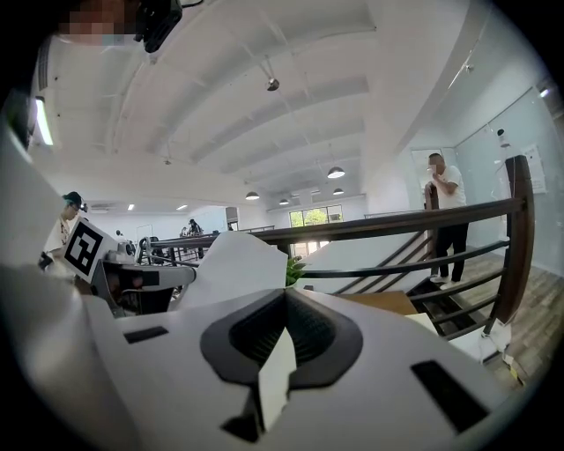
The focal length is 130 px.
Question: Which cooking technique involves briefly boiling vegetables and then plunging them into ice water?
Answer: Blanching

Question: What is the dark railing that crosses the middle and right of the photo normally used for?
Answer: It is normally used to keep people from falling over an edge and to give them something to hold.

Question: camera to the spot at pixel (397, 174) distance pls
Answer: 2.34 m

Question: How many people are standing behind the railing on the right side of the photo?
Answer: One person

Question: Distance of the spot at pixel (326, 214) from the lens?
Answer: 5.51 m

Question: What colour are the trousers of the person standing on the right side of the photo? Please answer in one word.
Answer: Black

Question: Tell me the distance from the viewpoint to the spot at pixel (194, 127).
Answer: 2.61 m

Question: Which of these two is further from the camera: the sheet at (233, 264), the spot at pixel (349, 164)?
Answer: the spot at pixel (349, 164)

